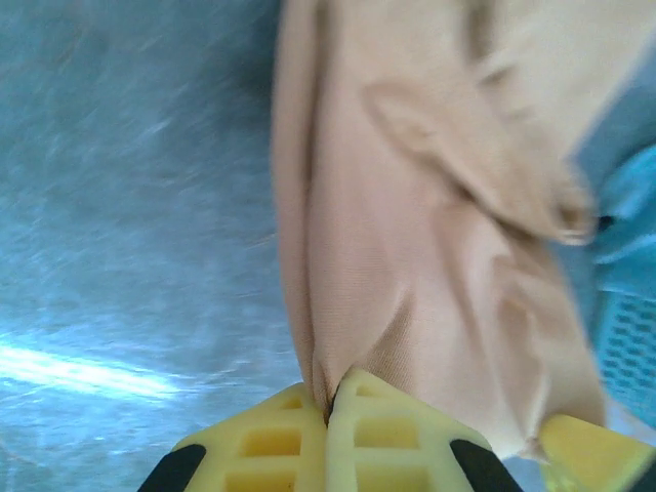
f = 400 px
I'm trying to figure out if the spot at (74, 380) or the orange shirt located at (431, 257) is closer to the camera. Which? Answer in a sentence.
Answer:
From the camera's viewpoint, the closer of the spot at (74, 380) and the orange shirt located at (431, 257) is the spot at (74, 380).
What's the depth of the spot at (151, 414) in this frame? Answer in a sentence.
Answer:
In this image, the depth of the spot at (151, 414) is roughly 174 mm.
Between the spot at (641, 285) and the spot at (531, 291), which is further from where the shot was taken? Answer in a sentence.
Answer:
Between the spot at (531, 291) and the spot at (641, 285), the object deeper in the scene is the spot at (641, 285).
What is the depth value of the spot at (261, 329)? Answer in a sentence.
Answer:
Seen from the camera, the spot at (261, 329) lies at a depth of 189 mm.
For the log: distance between the spot at (159, 341) and the orange shirt located at (431, 257)? Answer in a sentence.
Answer:
Measured point to point, the spot at (159, 341) and the orange shirt located at (431, 257) are 122 mm apart.
Estimate how far from the lens the spot at (159, 341) is. Answer in a sentence.
Answer:
The camera's distance to the spot at (159, 341) comes out to 164 mm.
What is the distance between the spot at (151, 414) and the spot at (74, 380), measured point to point? Answer in a sentence.
Answer:
The direct distance between the spot at (151, 414) and the spot at (74, 380) works out to 37 mm.
camera to the spot at (116, 294) distance pls
Answer in a sentence.
Answer:
Measured from the camera, the spot at (116, 294) is 147 mm away.
